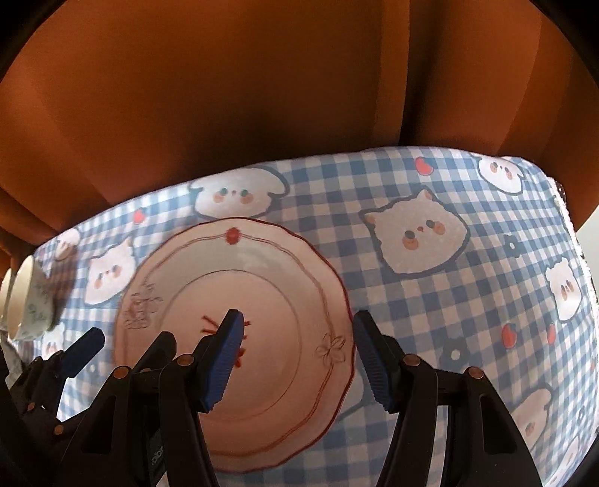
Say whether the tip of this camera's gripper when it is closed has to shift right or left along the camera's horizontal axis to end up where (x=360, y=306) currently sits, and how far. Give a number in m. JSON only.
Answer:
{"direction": "right", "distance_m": 0.045}

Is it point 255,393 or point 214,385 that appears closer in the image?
point 214,385

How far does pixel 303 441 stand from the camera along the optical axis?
0.10 meters

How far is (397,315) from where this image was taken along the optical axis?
0.15 metres

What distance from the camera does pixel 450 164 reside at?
0.21 m

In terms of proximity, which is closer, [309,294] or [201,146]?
[309,294]

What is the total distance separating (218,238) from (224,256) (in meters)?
0.01

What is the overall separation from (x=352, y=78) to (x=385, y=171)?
3.92 inches

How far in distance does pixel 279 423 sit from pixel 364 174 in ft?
0.73

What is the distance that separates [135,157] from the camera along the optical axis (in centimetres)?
20.2

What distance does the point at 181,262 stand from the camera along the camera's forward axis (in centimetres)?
16.6

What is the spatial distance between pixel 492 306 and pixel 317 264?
161 mm

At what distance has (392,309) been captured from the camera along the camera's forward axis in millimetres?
158

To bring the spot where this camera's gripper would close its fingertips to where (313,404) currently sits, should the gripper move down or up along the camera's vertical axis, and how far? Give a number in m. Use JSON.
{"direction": "down", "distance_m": 0.045}

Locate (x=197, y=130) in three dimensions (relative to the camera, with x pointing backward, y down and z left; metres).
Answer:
(-0.195, -0.129, 0.102)

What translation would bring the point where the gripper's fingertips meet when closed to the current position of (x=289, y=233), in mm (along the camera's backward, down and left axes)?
(-31, -53, 7)

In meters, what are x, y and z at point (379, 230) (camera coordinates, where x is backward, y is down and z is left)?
(-0.191, -0.023, -0.071)

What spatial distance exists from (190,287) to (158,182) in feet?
0.56

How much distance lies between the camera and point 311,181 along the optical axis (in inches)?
8.64

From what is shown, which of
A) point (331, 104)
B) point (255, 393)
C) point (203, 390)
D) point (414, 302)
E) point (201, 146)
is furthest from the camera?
point (201, 146)

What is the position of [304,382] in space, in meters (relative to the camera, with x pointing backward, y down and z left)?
(-0.125, 0.076, -0.004)

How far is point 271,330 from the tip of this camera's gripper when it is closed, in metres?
0.03

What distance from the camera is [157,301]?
0.16 meters

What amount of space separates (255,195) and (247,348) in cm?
14.6

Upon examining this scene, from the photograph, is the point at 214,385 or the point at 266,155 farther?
the point at 266,155

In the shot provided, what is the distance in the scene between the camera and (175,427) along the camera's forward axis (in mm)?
43

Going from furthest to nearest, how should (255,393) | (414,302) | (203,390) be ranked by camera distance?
(414,302) > (255,393) > (203,390)
